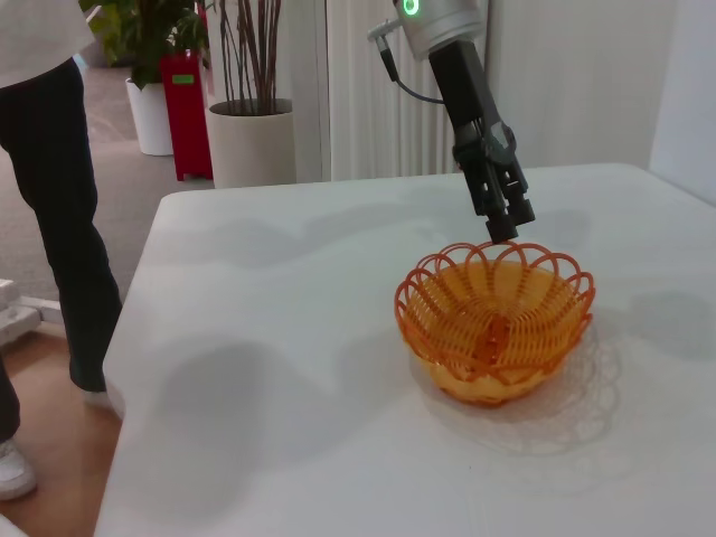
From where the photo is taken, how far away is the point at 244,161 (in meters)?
2.069

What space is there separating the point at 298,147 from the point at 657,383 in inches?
66.87

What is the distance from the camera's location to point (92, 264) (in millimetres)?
1432

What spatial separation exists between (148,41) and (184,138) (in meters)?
0.406

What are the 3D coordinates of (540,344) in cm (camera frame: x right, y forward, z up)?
(11.7, 45.3, -4.9)

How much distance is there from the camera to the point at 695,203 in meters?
0.732

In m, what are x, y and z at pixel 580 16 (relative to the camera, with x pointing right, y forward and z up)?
(0.360, 1.142, 0.424)

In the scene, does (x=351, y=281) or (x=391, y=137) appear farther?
(x=391, y=137)

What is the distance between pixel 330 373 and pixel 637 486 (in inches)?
7.67

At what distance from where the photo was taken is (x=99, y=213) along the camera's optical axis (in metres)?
2.689

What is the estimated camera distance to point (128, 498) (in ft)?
1.148

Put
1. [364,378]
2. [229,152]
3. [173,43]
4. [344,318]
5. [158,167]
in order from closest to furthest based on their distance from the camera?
1. [364,378]
2. [344,318]
3. [229,152]
4. [173,43]
5. [158,167]

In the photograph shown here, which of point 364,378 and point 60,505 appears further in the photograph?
point 60,505

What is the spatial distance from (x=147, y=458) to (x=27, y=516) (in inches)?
44.65

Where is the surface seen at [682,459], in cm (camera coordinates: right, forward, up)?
(17.1, 36.7, -10.2)

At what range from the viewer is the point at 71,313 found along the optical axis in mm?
1474

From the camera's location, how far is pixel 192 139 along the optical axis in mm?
2944

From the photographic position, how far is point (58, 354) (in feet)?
6.053

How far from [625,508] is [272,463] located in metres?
0.182

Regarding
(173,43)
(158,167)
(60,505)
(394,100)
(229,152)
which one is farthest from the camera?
(158,167)

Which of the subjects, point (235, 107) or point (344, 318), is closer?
point (344, 318)

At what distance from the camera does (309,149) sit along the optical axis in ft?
6.645

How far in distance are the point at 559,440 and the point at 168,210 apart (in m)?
0.520
